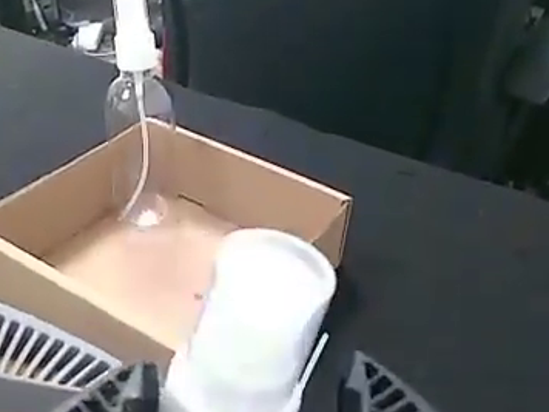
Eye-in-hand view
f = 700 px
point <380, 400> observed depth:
10.9 cm.
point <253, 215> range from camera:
42.9 cm.
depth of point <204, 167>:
43.3 cm.
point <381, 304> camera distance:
38.9 cm.
